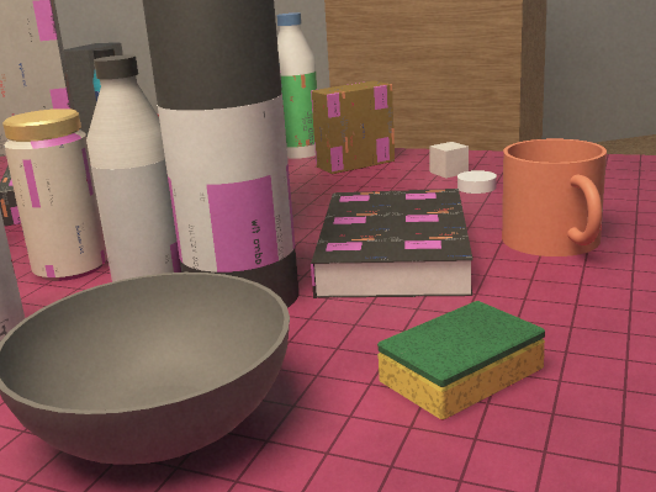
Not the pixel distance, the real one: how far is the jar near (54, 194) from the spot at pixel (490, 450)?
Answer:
My estimate is 40.1 cm.
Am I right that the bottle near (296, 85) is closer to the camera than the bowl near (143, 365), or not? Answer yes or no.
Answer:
no
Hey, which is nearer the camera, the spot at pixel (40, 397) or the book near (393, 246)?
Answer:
That would be the spot at pixel (40, 397).
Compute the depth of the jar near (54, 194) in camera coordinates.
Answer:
Its depth is about 60.1 cm.
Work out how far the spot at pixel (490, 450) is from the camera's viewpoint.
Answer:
38.7 cm from the camera.
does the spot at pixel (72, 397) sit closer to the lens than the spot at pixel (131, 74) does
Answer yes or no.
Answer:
yes
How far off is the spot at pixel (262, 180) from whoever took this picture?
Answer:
Close to 51.1 cm.
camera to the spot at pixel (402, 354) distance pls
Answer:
42.8 cm.
